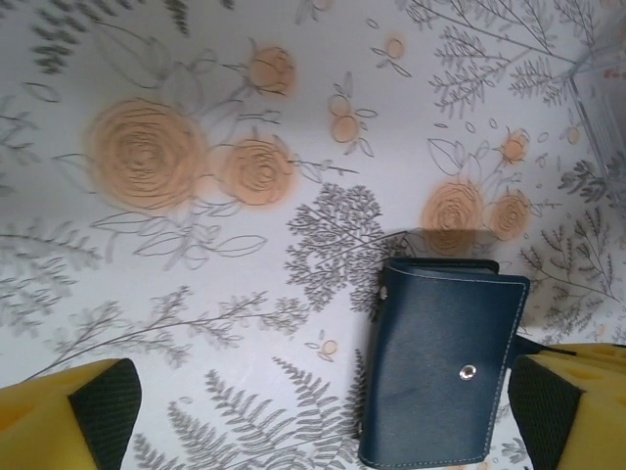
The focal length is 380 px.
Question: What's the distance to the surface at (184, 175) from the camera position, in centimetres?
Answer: 14.3 cm.

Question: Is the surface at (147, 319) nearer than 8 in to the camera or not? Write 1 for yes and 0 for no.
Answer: 1

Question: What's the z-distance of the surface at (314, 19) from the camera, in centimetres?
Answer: 15.1 cm.

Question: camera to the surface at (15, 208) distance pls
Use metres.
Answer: 0.125 m.

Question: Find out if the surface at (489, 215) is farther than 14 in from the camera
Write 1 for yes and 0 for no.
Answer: 0

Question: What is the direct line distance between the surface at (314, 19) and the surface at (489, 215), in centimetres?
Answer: 13.5 cm.

